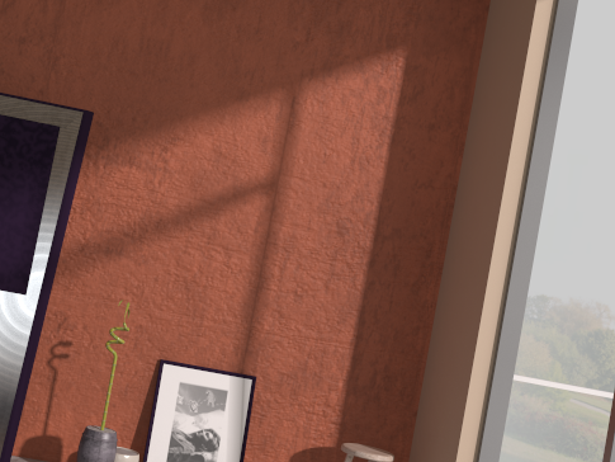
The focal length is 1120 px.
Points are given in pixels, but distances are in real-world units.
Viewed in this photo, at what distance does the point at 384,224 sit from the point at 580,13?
59.2 feet

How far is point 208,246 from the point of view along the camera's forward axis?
528 cm

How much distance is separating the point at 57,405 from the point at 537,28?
8.98ft

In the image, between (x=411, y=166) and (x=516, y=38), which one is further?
(x=411, y=166)

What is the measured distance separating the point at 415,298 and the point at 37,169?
1.93m

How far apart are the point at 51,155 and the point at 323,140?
1.36 metres

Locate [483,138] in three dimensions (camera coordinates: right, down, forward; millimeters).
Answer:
(814, -430, 5323)

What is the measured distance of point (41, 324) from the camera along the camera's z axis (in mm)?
4710

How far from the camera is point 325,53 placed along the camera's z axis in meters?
5.40

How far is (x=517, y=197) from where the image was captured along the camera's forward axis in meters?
5.00

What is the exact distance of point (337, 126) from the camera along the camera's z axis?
542cm

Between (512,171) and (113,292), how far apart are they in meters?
1.88

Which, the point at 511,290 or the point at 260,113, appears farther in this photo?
the point at 260,113

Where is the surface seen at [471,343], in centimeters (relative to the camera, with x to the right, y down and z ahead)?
(70, 48, 502)

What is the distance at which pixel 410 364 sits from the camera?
550 cm

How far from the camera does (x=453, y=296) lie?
533 centimetres

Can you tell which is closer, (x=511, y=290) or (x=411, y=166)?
(x=511, y=290)

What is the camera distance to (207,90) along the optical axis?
5.27 meters

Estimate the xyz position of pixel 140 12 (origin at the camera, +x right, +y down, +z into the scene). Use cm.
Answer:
(-78, -103, 520)

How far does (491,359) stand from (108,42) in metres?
2.24

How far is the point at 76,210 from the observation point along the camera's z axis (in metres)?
5.14
